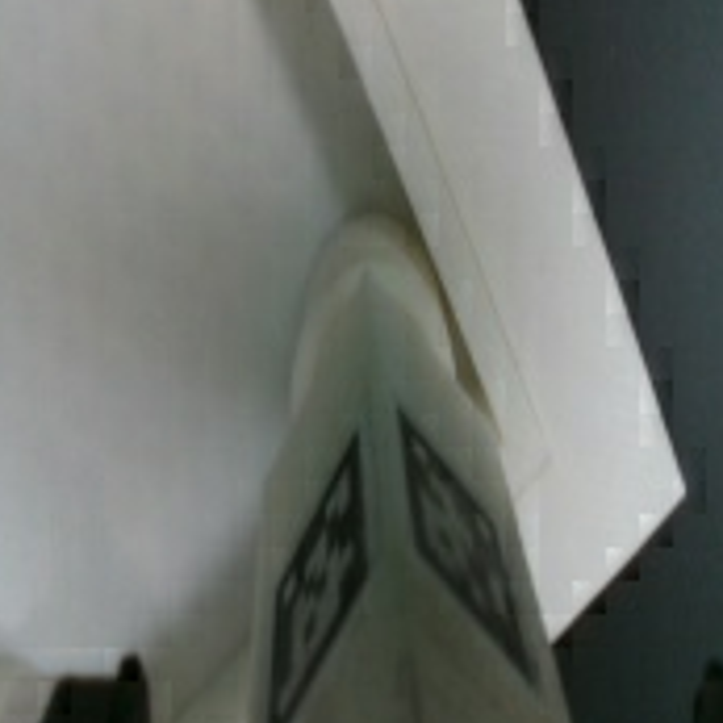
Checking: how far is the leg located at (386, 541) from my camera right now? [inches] about 3.0in
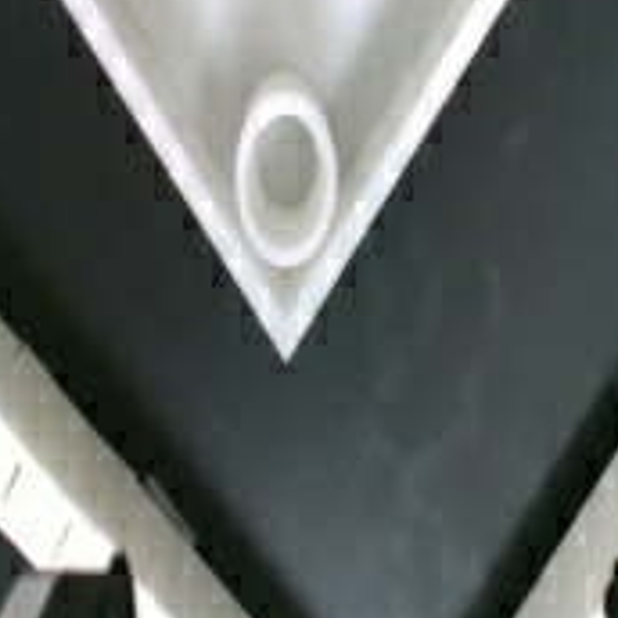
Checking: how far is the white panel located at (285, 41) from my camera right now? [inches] about 7.7in
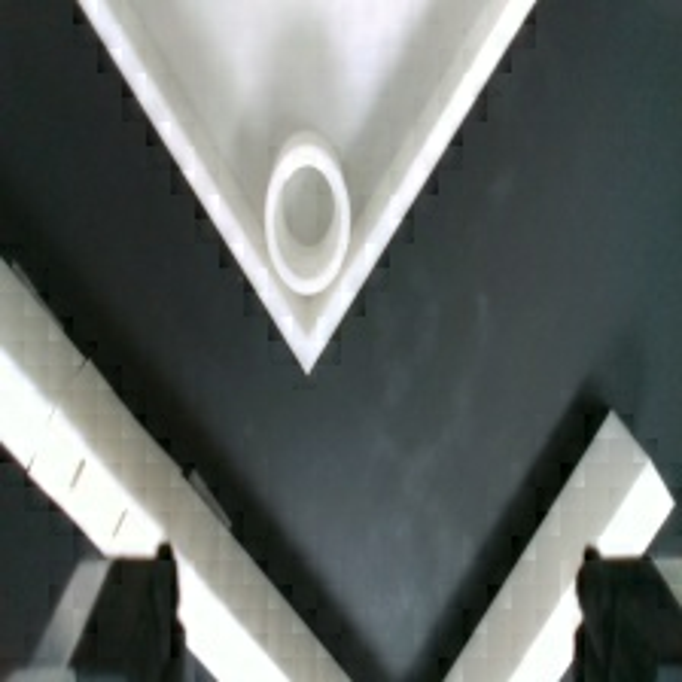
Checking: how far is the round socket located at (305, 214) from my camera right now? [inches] about 8.2in
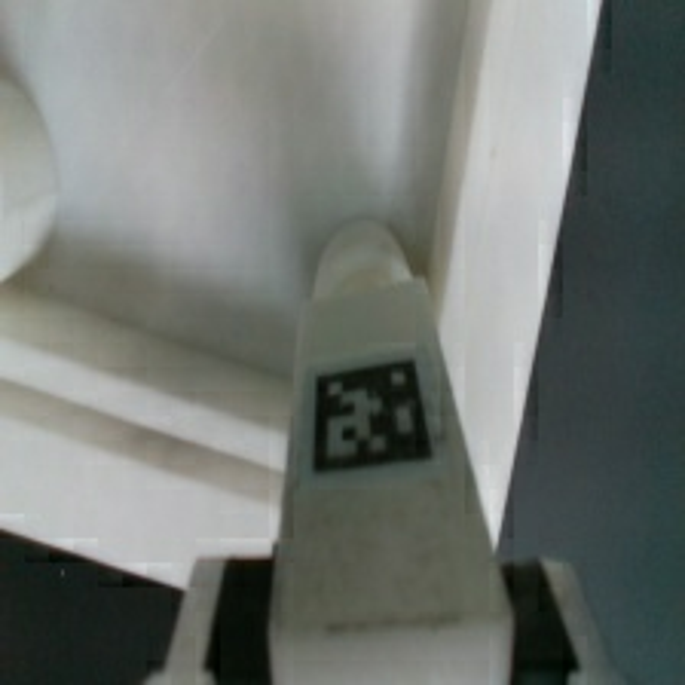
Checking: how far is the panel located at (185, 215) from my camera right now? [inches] about 6.1in
